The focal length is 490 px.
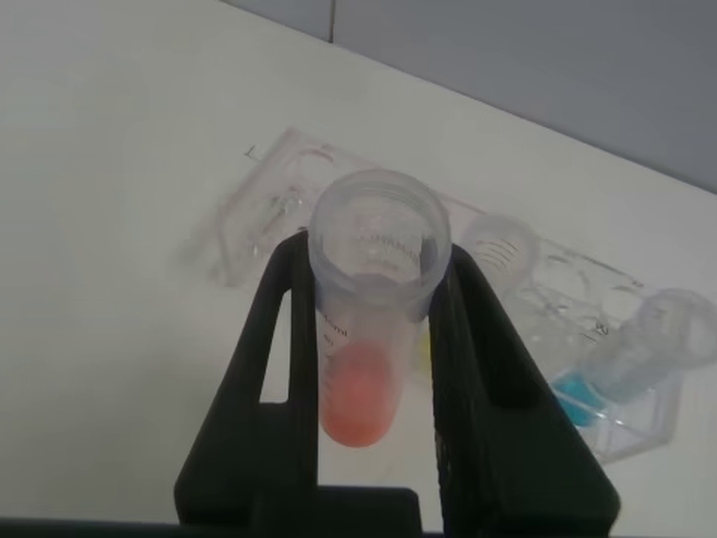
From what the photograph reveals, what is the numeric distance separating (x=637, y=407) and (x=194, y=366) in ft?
0.88

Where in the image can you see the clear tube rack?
(266, 202)

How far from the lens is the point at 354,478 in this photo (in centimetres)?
26.1

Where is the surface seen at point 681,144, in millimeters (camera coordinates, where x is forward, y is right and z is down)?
(384, 247, -95)

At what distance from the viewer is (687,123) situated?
1.219 ft

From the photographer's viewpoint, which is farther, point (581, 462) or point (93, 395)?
point (93, 395)

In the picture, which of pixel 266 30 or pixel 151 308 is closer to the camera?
pixel 151 308

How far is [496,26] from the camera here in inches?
14.87

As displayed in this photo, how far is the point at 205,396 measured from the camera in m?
0.27

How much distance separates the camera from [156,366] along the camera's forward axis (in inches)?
10.99

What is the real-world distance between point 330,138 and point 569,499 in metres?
0.35

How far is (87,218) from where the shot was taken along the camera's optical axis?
32.7cm

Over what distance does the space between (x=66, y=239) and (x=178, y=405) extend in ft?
0.47

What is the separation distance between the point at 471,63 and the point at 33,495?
16.65 inches

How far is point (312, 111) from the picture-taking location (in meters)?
0.40

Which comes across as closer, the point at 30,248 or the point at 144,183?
the point at 30,248

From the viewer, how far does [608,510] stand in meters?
0.07

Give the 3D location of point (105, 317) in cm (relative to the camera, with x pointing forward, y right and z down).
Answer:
(29.1, -15.7, 3.0)
